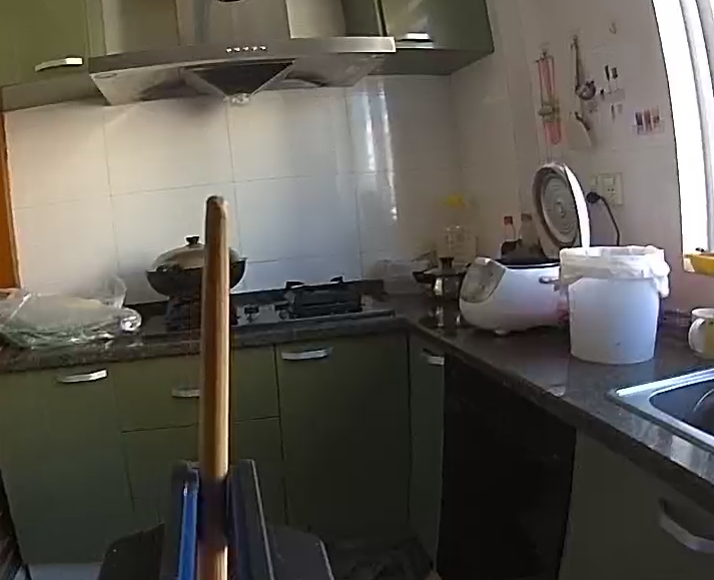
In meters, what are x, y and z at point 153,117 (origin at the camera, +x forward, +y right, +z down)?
(2.095, -0.711, -0.637)

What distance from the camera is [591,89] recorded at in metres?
1.644

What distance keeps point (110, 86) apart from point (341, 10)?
37.89 inches

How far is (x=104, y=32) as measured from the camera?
200.2cm

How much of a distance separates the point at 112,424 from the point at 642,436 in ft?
4.593

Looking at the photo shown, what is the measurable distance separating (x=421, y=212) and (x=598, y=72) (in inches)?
38.16

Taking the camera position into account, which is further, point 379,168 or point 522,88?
point 379,168

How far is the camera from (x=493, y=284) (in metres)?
1.480

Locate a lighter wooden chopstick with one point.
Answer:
(213, 378)

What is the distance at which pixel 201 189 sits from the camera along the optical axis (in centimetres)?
216.7

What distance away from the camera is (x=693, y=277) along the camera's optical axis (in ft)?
4.460

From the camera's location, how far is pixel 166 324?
5.957 ft

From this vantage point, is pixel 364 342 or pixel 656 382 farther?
pixel 364 342

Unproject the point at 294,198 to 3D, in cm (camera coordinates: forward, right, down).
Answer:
(226.1, -22.3, -33.6)

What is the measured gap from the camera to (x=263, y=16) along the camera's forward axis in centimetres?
185.4

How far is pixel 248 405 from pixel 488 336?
708mm

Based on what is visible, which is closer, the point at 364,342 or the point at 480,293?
the point at 480,293

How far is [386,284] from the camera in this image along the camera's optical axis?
7.364 ft
